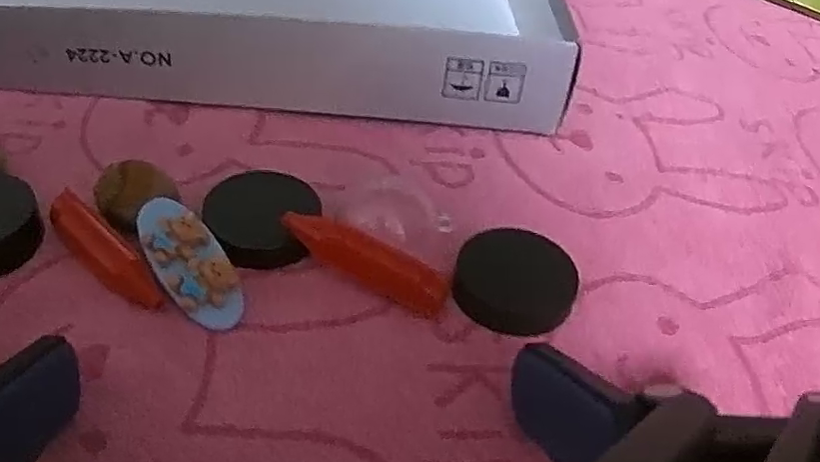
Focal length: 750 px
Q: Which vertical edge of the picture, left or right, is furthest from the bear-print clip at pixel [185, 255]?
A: Right
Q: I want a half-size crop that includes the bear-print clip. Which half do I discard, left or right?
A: Right
